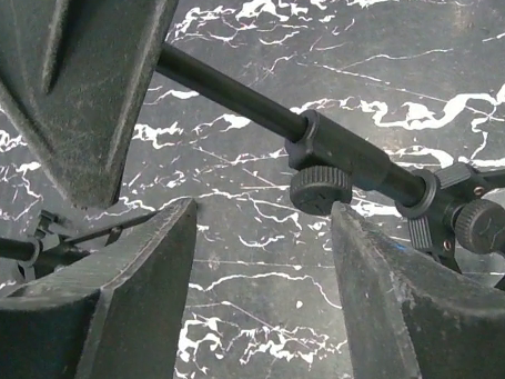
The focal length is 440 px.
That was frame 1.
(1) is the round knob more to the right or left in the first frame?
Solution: right
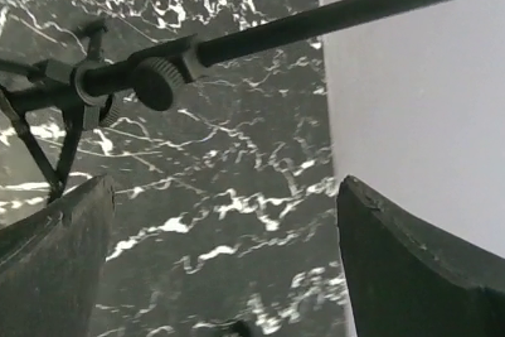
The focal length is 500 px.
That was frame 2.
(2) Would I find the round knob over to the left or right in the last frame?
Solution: left
